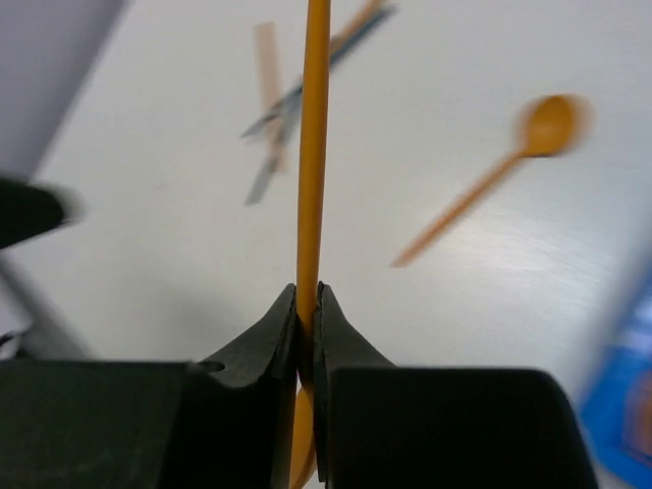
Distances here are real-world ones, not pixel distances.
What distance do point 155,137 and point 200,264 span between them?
0.620 feet

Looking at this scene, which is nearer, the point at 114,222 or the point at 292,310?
the point at 292,310

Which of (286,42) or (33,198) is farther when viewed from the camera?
(286,42)

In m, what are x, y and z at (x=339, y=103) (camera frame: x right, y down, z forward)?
(0.013, -0.143, 0.386)

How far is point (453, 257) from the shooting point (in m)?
0.311

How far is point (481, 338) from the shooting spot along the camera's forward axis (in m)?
0.291

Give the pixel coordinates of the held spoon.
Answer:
(315, 143)

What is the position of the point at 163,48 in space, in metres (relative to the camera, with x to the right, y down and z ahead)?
(-0.215, -0.266, 0.521)

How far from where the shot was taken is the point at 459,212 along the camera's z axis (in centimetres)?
31.6

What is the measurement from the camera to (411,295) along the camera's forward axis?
1.047 feet

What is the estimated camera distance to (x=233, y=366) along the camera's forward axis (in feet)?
0.245

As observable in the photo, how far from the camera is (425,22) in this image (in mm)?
364

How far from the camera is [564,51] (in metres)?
0.308

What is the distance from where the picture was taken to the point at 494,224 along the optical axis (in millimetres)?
304

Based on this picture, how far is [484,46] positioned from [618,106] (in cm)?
11.6

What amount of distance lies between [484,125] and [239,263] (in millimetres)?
254

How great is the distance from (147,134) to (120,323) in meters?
0.233

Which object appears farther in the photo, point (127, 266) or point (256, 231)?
point (127, 266)
